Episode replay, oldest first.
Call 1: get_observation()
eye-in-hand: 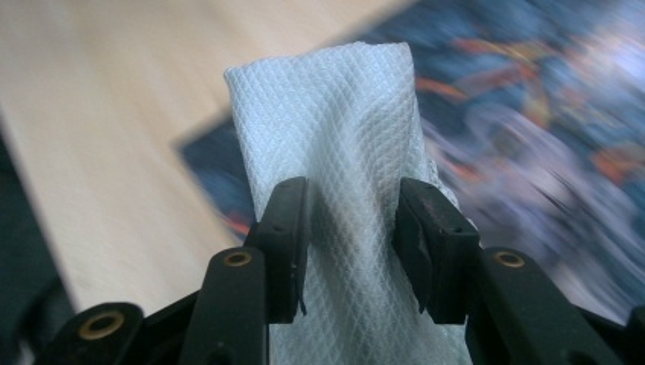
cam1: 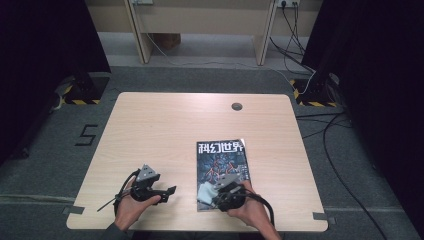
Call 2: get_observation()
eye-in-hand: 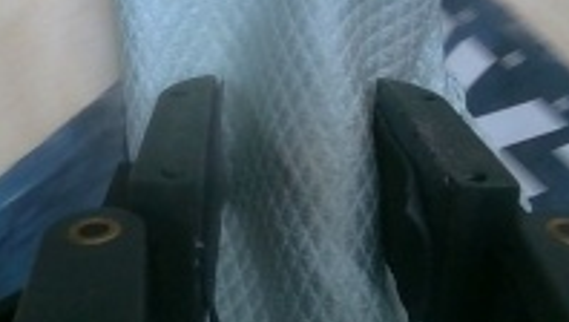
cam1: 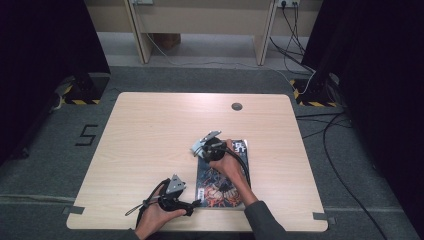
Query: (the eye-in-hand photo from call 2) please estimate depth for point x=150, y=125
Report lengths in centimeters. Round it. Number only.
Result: 8
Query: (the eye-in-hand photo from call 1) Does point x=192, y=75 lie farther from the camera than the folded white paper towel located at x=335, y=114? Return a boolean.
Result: True
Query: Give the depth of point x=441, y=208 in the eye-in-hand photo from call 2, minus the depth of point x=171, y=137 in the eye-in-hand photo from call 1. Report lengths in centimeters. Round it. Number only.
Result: -6
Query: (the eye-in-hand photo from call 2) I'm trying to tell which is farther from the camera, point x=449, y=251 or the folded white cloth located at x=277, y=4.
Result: folded white cloth located at x=277, y=4
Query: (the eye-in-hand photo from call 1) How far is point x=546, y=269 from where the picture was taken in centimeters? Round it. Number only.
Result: 11
